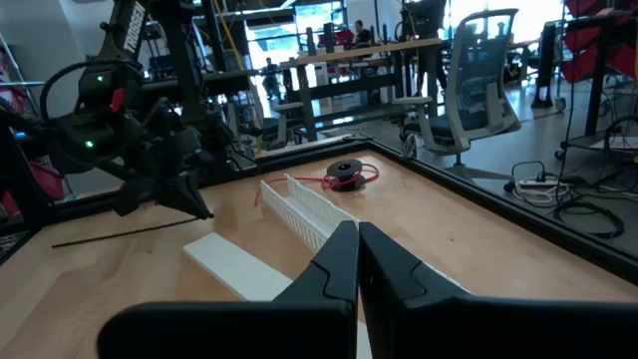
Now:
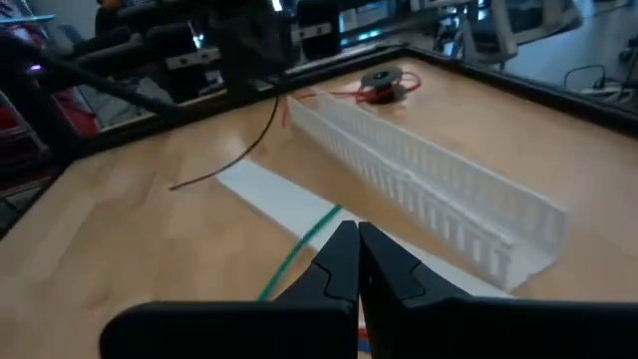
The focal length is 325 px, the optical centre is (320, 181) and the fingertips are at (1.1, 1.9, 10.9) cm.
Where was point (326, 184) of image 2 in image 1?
[286, 262]
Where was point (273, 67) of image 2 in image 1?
[248, 149]
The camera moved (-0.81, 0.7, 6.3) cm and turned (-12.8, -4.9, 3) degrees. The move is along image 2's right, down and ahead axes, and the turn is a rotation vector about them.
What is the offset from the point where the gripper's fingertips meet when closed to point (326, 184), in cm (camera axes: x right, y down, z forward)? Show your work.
In image 1: (286, 262)
Lens distortion: small
Corrected for the turn = (286, 262) rotated by (12.8, 4.9, -3) degrees = (317, 188)
Disparity in x = 317 - 326 = -9 px, too small to triangulate
Depth ≈ 36.9 cm
Right of the camera = (x - centre x) * depth / focal length = (326 - 320) * 36.9 / 325 = 0.7 cm
Down from the camera = (y - centre y) * depth / focal length = (184 - 181) * 36.9 / 325 = 0.3 cm
Offset = (right, down, depth) - fingertips = (0.7, 0.3, 36.9) - (1.1, 1.9, 10.9) = (-0.4, -1.6, 26.0) cm
Is that point where the fingertips would close? no
